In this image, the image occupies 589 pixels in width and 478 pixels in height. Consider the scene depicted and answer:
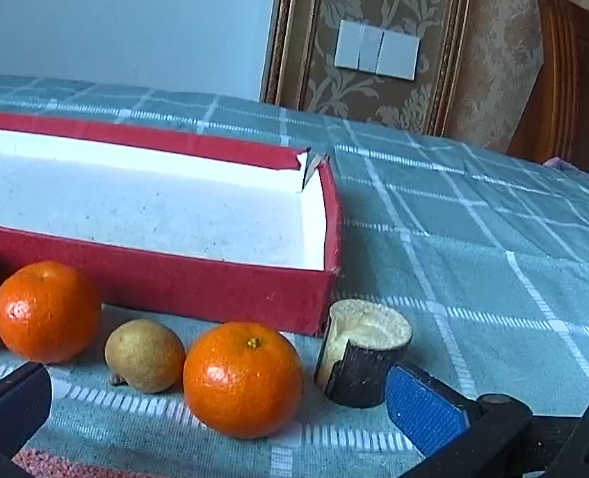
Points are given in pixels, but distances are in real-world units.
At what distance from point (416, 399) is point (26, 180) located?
1.014 feet

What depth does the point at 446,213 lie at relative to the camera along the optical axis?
0.436m

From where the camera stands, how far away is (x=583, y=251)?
429mm

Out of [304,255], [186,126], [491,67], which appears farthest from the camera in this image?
[491,67]

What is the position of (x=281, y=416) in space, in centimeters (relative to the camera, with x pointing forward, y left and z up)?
(16.8, 0.3, -6.0)

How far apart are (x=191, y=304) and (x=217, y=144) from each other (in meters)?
0.190

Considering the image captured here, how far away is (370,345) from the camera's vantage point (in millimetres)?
191

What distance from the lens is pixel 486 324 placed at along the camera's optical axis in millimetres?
282

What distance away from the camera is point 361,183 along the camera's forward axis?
45.9 cm

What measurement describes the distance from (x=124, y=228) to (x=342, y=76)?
72.4 centimetres

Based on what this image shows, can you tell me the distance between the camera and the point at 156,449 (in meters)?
0.163

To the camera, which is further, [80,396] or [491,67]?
[491,67]

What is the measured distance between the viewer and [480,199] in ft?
1.617

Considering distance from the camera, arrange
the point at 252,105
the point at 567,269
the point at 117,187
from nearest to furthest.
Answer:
the point at 117,187, the point at 567,269, the point at 252,105

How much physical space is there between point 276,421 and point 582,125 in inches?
46.22

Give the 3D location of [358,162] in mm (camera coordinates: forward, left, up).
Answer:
(520, -65, 76)

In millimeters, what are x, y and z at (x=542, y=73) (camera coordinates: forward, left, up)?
(1038, -570, 367)

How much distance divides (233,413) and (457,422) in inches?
3.34

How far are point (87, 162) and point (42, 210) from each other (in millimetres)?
88

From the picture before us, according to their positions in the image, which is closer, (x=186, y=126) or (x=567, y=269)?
(x=567, y=269)

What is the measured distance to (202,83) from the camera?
36.18 inches

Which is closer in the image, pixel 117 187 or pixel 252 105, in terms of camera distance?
pixel 117 187

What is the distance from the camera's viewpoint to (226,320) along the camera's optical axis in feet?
0.760
